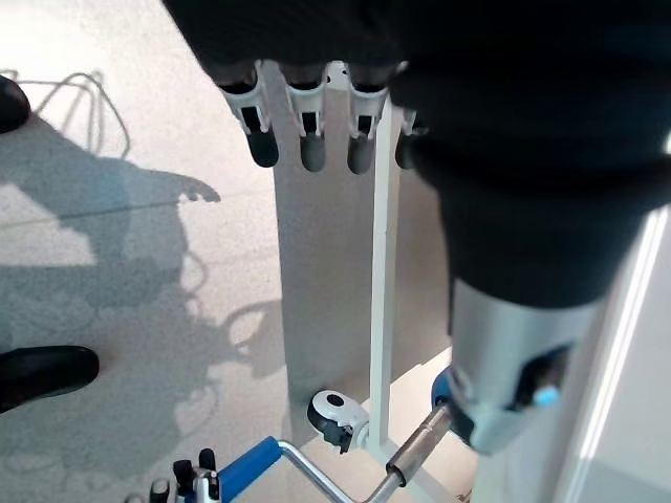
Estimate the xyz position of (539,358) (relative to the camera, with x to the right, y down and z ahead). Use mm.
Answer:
(38, 17, 64)

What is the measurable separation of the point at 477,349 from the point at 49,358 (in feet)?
1.803

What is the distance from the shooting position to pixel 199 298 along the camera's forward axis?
1.788 feet

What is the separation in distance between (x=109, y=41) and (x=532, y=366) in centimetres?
57.0

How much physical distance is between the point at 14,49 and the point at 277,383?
62.0 centimetres

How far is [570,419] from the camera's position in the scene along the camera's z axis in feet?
0.651

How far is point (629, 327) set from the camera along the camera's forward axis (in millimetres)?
168

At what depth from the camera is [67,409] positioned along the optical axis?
1.549ft

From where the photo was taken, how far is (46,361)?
419 mm

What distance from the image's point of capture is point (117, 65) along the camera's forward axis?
1.383 feet

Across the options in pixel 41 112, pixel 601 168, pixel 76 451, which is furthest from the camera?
pixel 76 451

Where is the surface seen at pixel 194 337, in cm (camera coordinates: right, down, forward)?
(-25.1, 11.5, 55.3)

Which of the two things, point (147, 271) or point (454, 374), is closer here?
point (454, 374)

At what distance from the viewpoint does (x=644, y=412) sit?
171 mm

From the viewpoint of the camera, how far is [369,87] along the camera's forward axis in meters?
0.137

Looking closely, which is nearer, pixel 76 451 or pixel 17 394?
pixel 17 394

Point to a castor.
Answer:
(337, 416)

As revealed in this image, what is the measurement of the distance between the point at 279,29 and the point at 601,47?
0.171ft
